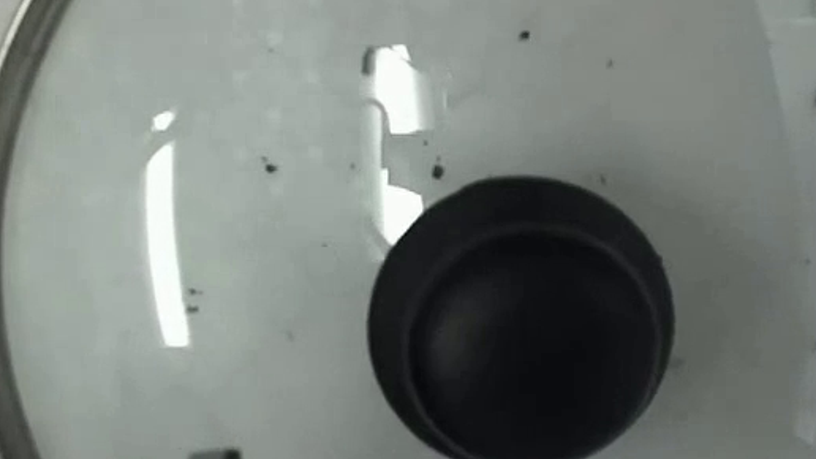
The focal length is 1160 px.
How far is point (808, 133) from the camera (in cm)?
24.8
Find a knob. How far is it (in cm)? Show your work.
Location: (525, 331)
Edges: (413, 433), (628, 218)
Size in the image = sqrt((628 - 413)^2 + (433 - 218)^2) = 304 px
Physical size: about 5.8 cm
Depth = focal length * physical size / size in the image = 1160 * 5.8 / 304 = 22.1 cm
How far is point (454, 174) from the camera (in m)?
0.257
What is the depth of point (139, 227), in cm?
26.7
